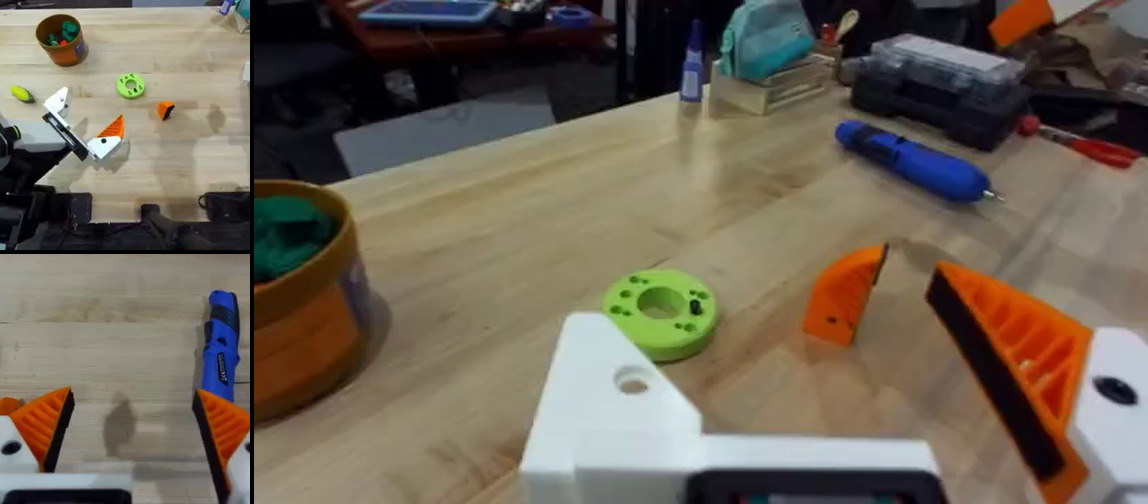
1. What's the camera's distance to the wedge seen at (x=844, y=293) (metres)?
About 0.380 m.
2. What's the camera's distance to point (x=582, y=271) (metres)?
About 0.448 m.
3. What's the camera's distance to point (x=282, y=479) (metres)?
About 0.285 m.
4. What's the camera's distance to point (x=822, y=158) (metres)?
About 0.670 m.
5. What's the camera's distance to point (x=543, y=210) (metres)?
About 0.521 m.
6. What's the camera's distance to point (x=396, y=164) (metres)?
About 1.321 m.
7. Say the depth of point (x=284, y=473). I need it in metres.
About 0.287 m.
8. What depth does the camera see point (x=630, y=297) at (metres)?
About 0.398 m.
